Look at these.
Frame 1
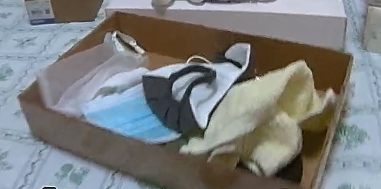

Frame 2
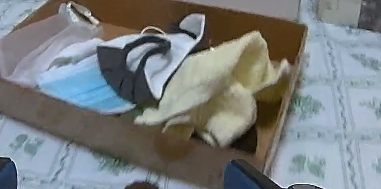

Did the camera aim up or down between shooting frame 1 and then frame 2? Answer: down
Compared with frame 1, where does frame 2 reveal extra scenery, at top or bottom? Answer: bottom
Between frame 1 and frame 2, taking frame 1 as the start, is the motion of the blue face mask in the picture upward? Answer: yes
